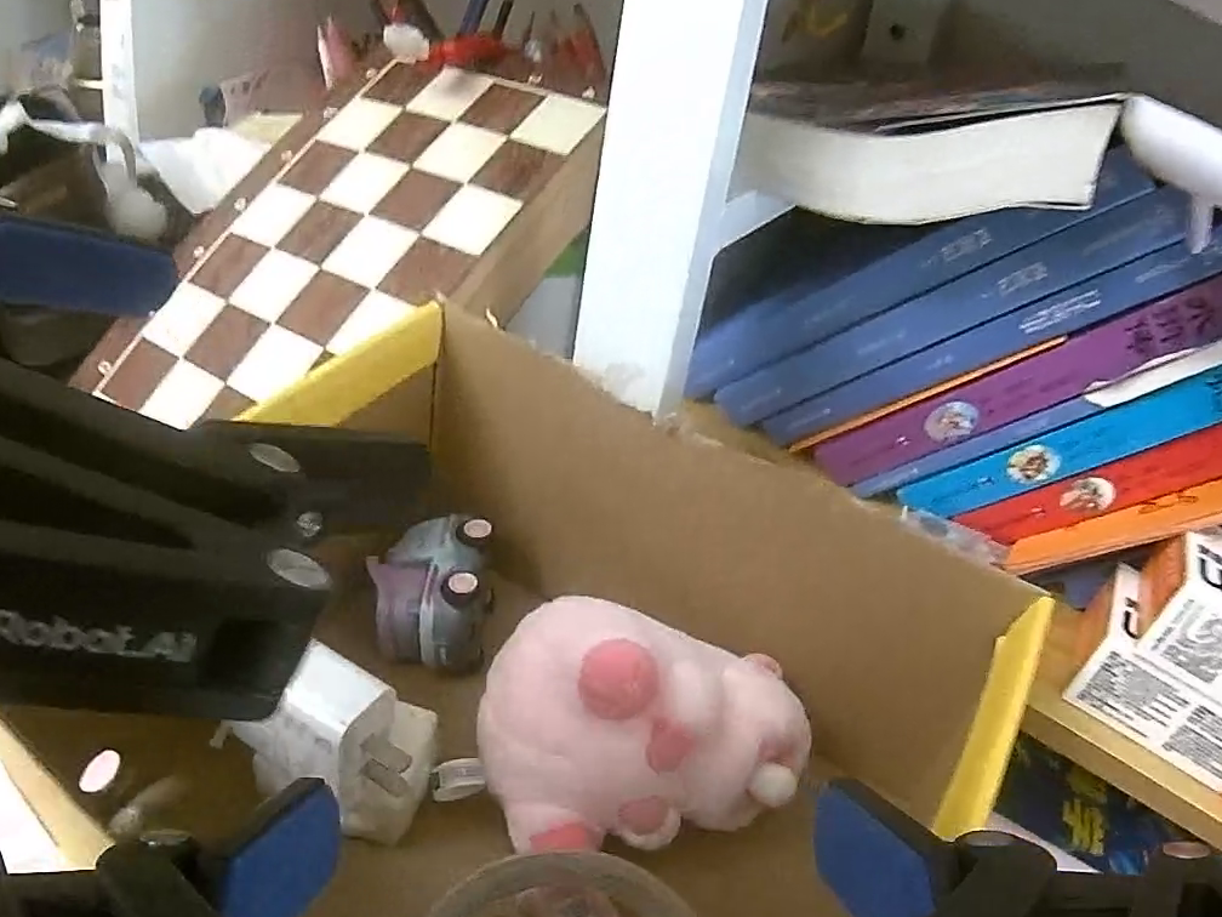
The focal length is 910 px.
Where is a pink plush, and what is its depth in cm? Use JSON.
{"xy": [628, 727], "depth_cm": 25.9}
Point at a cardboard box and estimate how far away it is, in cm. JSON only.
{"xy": [721, 518], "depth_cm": 29.9}
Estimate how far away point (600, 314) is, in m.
0.317
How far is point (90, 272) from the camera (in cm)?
17.2
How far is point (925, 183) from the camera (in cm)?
26.6
